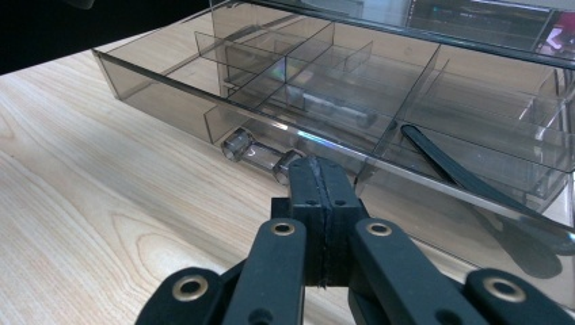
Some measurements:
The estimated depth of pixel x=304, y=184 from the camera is 8.8 centimetres.
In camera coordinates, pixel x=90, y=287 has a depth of 15.2 centimetres.
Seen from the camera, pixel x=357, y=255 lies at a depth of 6.8 centimetres.
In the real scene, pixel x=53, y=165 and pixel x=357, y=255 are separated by 24.5 centimetres, point to point.
